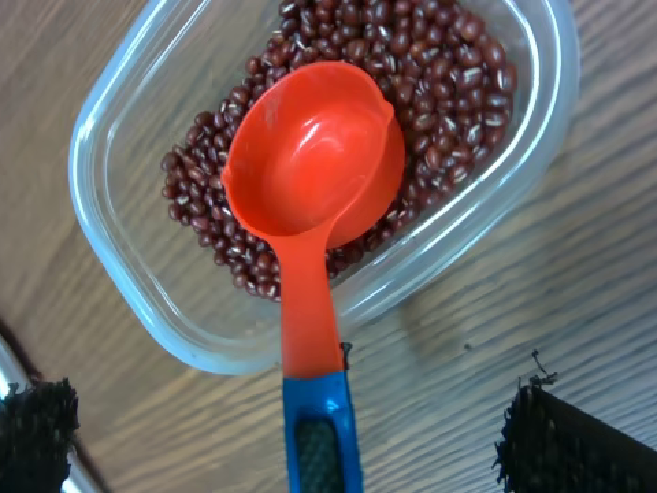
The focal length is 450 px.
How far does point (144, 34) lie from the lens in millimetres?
139

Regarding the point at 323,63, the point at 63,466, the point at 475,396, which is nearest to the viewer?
the point at 63,466

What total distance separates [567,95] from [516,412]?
0.072 meters

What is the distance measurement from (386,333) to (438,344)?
0.075 feet

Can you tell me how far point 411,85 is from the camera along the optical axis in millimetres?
154

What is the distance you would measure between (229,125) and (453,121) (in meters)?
0.093

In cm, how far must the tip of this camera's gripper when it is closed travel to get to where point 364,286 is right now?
4.4

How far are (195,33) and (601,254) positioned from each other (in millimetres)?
204

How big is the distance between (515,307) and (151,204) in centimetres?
18.7

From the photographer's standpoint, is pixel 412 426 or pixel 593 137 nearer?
pixel 593 137

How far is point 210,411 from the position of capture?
24.6 centimetres

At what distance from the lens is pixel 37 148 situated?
262mm

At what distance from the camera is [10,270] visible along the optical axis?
28.6 centimetres

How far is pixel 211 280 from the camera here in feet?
0.761

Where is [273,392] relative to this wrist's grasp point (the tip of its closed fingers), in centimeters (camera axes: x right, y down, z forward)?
(-2.2, 4.1, 13.5)

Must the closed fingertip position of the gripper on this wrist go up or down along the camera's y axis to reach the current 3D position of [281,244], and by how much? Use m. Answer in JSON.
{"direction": "up", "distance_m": 0.035}

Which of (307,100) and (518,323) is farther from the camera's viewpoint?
(518,323)

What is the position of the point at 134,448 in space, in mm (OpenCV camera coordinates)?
(-122, 127, 269)

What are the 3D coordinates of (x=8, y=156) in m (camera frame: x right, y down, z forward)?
(-0.208, -0.058, 0.272)

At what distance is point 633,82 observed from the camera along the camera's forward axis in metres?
0.163

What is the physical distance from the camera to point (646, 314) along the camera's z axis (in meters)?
0.172

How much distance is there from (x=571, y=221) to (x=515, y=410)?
0.340 ft

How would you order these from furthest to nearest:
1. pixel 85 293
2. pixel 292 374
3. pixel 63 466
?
pixel 85 293, pixel 292 374, pixel 63 466

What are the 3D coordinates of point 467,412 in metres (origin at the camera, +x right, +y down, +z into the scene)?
(0.060, 0.073, 0.199)

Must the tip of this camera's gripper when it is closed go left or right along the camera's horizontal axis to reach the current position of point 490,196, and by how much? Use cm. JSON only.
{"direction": "right", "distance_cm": 4.9}

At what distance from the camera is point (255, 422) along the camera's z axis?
236 millimetres

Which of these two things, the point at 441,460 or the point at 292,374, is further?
the point at 441,460
